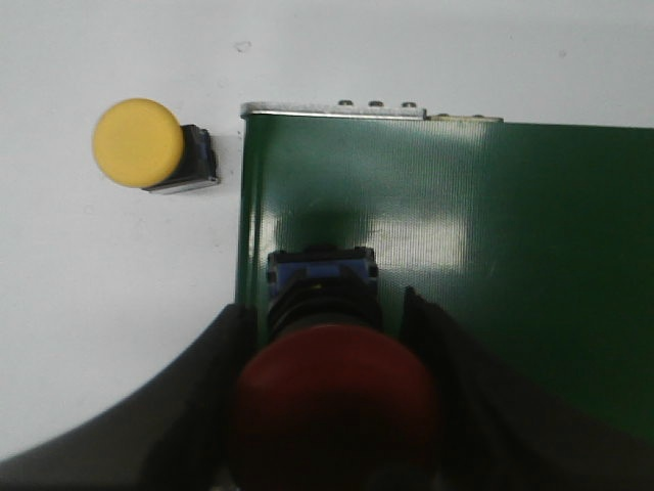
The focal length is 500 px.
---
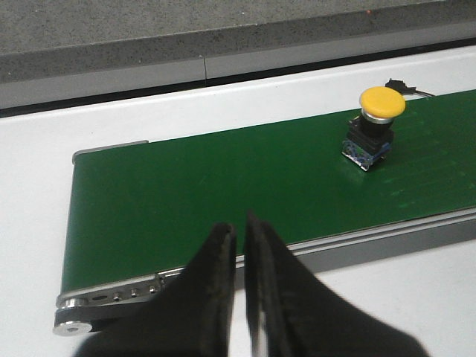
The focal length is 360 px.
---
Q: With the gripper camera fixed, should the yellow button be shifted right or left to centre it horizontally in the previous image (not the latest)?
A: Right.
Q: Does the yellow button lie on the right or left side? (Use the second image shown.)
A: Right.
